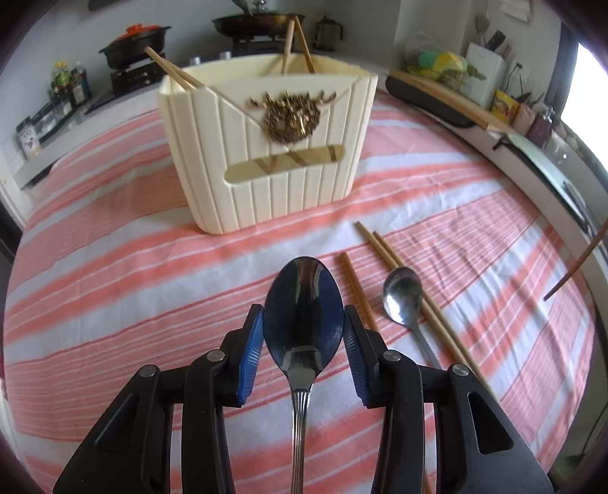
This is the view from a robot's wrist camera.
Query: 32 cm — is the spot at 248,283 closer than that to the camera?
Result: Yep
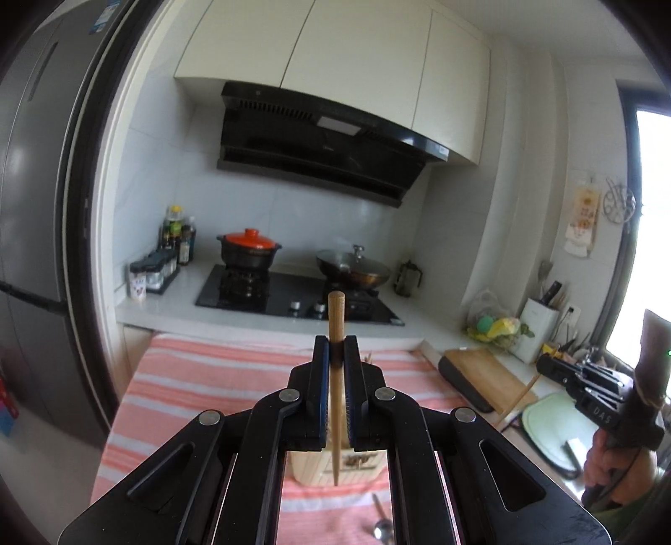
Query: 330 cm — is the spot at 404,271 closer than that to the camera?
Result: Yep
